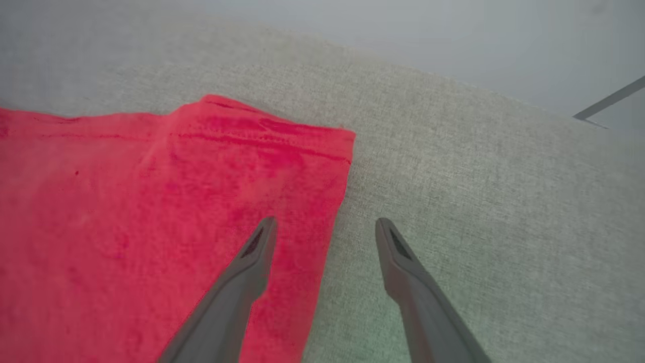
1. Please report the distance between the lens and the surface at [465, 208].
Roughly 0.142 m.
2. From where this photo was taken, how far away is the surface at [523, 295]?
Roughly 0.133 m.
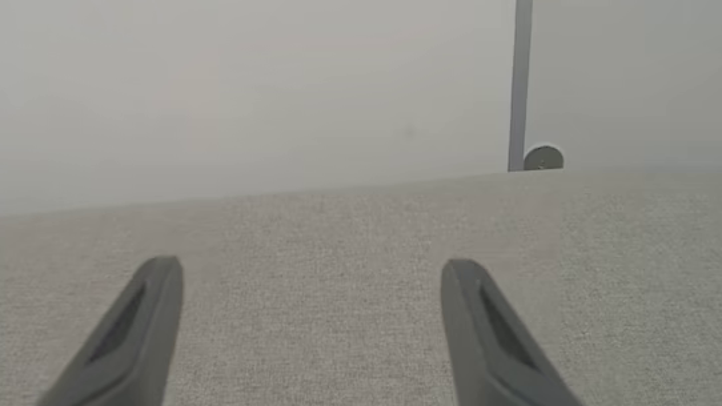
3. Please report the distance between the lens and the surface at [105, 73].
Roughly 0.608 m.
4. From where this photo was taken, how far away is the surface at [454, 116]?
Roughly 0.663 m.
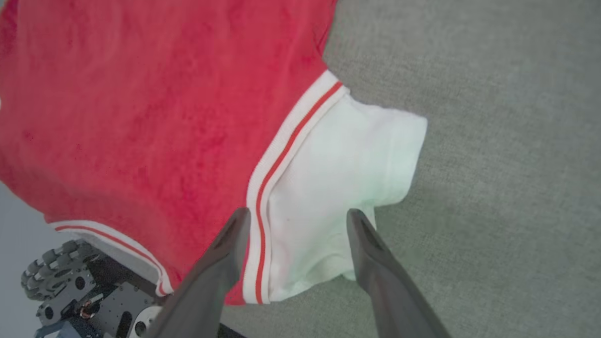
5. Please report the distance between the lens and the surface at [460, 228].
Roughly 0.134 m.
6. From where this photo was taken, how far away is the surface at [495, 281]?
Roughly 0.130 m.
